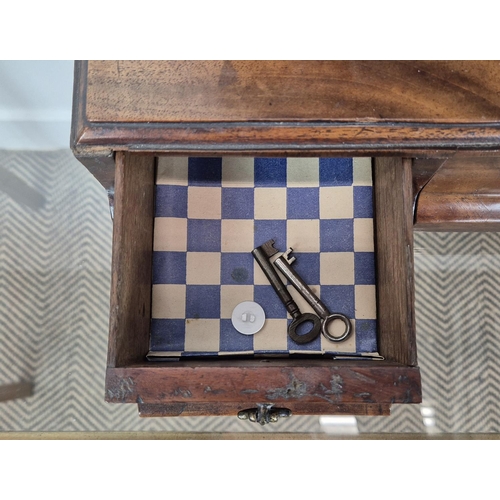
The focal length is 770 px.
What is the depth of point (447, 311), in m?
0.593
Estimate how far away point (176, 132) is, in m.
0.376
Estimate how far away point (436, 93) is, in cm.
37.6
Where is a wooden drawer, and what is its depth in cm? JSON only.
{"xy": [259, 372], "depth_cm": 36.2}
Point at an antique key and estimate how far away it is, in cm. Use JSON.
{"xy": [286, 296], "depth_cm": 43.7}
